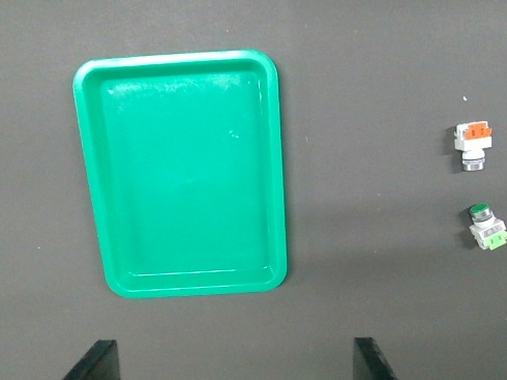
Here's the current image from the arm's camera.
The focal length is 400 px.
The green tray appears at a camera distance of 55.3 cm.
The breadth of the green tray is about 26.4 cm.
